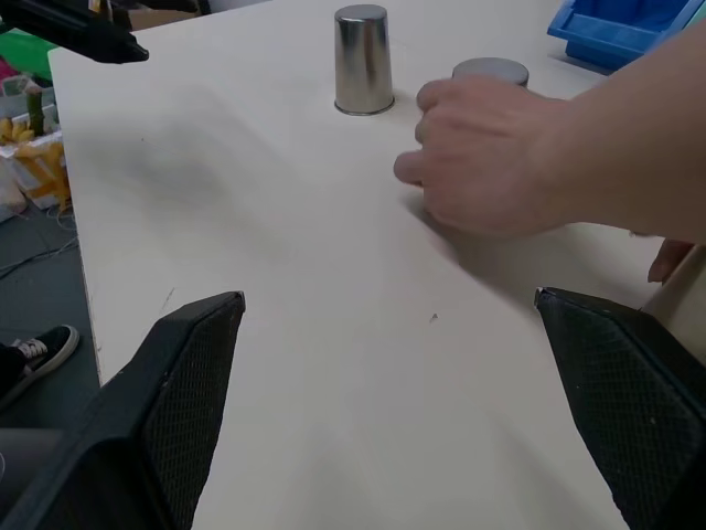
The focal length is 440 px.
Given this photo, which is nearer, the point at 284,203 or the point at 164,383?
the point at 164,383

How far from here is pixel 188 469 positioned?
0.225 feet

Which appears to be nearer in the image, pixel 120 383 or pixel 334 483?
pixel 120 383

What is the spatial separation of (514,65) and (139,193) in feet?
0.92

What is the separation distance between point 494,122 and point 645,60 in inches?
3.10

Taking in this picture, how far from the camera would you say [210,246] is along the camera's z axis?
28.4 centimetres

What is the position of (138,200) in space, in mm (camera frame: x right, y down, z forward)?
(-156, -48, 328)

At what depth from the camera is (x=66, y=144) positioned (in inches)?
15.86

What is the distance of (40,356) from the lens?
1.12 m

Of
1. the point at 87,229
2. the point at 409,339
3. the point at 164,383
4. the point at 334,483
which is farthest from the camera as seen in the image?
the point at 87,229

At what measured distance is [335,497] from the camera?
16.7 centimetres

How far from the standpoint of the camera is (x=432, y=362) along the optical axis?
0.702 feet

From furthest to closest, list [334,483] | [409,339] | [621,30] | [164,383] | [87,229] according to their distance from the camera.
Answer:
[621,30] > [87,229] > [409,339] > [334,483] > [164,383]

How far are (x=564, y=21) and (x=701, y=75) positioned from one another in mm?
392

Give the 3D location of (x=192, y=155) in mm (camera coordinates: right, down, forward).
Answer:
(-130, -92, 370)

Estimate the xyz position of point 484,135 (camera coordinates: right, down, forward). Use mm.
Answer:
(69, -63, 214)

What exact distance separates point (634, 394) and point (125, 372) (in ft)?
0.26

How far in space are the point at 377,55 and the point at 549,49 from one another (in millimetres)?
243

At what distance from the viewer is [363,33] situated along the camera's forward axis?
361 mm

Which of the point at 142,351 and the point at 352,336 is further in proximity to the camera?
the point at 352,336

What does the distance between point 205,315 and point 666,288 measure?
21.5 cm

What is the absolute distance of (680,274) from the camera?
19.4 centimetres

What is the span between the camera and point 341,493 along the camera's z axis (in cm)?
16.9
